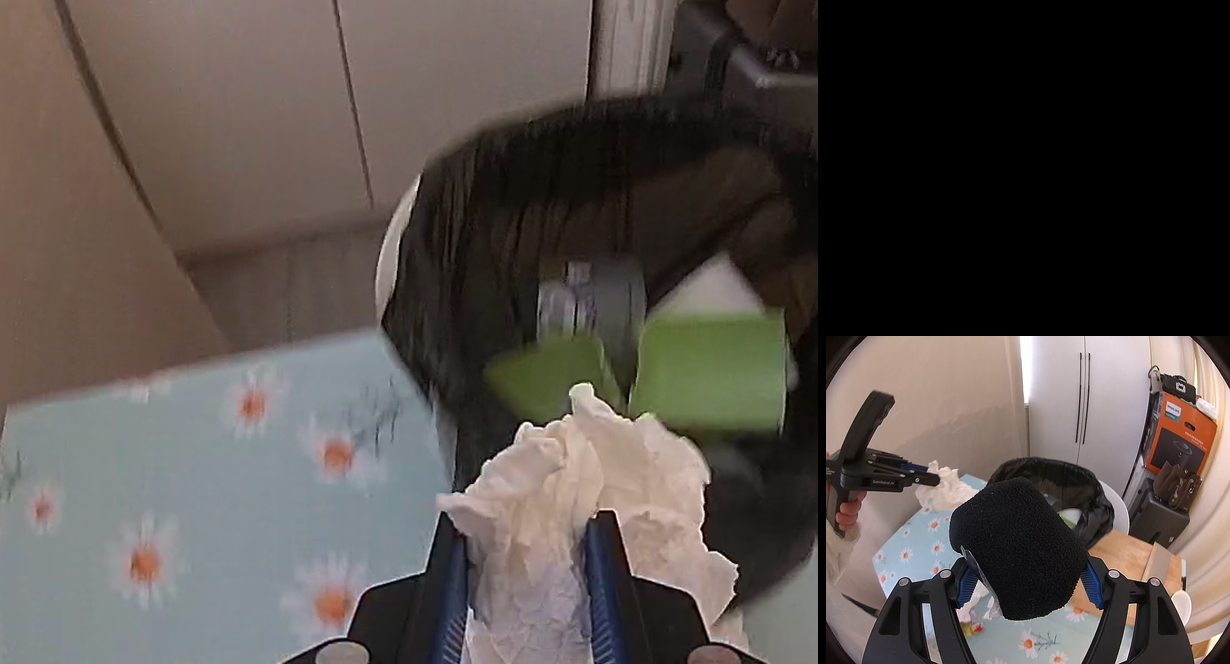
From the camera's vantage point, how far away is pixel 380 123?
1.40 meters

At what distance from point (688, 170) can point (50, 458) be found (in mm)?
482

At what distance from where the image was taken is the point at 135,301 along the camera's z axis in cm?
89.9

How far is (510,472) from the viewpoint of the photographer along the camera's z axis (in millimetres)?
123

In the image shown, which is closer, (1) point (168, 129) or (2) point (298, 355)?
(2) point (298, 355)

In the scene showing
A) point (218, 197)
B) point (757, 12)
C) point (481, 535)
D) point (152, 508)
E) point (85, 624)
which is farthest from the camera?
point (218, 197)

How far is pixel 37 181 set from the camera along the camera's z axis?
67.5cm

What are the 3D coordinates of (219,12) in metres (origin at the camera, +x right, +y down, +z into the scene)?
(-0.370, -0.589, 1.144)

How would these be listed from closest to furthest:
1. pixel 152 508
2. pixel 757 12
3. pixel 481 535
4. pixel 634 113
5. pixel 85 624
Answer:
pixel 481 535
pixel 634 113
pixel 85 624
pixel 152 508
pixel 757 12

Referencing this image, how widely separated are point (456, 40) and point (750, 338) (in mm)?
1091

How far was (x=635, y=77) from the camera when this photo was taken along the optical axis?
1.19 meters

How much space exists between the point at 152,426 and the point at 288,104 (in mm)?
1014

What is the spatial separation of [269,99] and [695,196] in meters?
1.11

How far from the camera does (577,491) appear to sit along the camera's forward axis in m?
0.12

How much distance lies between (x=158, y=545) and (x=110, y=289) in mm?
511

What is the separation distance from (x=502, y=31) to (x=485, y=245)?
106.2cm

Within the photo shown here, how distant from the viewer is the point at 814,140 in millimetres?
304

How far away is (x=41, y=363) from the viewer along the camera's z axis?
627 millimetres

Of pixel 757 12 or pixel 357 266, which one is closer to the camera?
pixel 757 12

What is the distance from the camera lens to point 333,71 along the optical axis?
128.5cm

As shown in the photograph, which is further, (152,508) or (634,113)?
(152,508)

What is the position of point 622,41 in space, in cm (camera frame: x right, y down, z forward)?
(39.1, -56.4, 118.6)

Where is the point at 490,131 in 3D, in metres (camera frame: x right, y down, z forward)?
(0.037, -0.097, 0.320)
